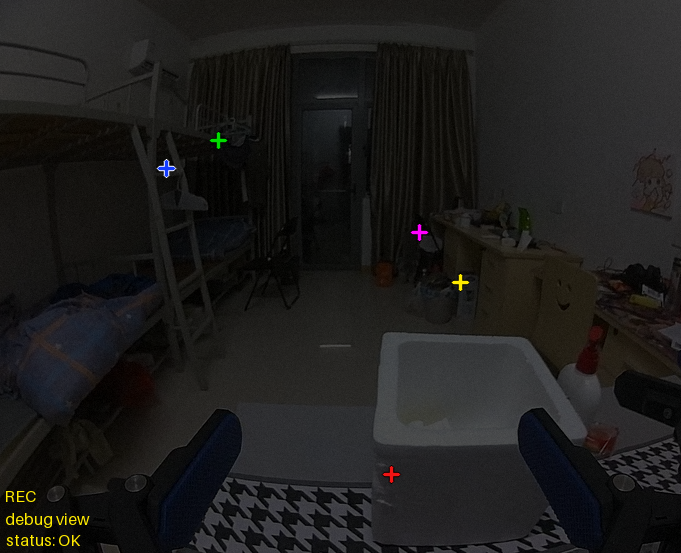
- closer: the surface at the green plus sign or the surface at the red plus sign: the surface at the red plus sign
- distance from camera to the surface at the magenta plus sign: 3.29 meters
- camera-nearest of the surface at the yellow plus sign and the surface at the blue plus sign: the surface at the yellow plus sign
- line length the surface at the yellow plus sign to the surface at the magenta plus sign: 0.94 meters
